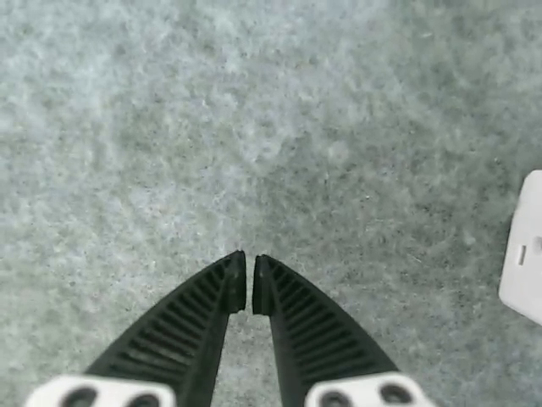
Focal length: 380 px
Let me know the depth of the white block at (525, 259).
(A) 13.1 cm
(B) 6.1 cm
(C) 28.1 cm
(D) 2.8 cm
Answer:
(A) 13.1 cm
What's the camera depth reading for pixel (53, 34)?
(A) 6.4 cm
(B) 27.5 cm
(C) 3.1 cm
(D) 13.2 cm
Answer:
(D) 13.2 cm
Say the depth of pixel (2, 79).
(A) 20.5 cm
(B) 8.8 cm
(C) 13.4 cm
Answer:
(C) 13.4 cm
How far back from the lens is pixel (297, 214)?
(A) 14.0 cm
(B) 77.5 cm
(C) 24.8 cm
(D) 43.8 cm
Answer:
(A) 14.0 cm
